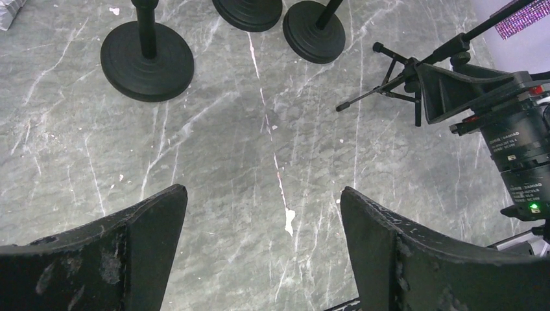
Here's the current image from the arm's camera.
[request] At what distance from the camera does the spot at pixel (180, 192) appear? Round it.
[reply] around 14 centimetres
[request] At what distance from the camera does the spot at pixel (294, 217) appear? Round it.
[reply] around 38 centimetres
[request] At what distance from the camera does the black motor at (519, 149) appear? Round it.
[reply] around 29 centimetres
